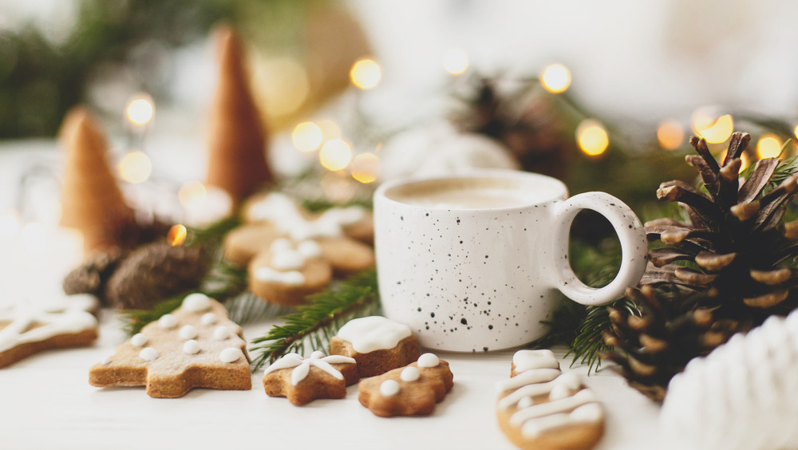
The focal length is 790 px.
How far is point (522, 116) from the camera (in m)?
0.555
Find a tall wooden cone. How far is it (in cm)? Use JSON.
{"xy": [235, 125], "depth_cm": 53.8}
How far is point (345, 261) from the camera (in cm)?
43.3
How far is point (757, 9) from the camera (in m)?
0.580
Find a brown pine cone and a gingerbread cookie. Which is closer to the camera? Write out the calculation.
Brown pine cone: pixel (156, 274), depth ~ 41.1 cm
Gingerbread cookie: pixel (181, 353), depth ~ 34.2 cm
Comparison: 34.2 < 41.1
Answer: gingerbread cookie
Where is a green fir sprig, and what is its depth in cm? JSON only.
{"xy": [319, 319], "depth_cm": 36.6}
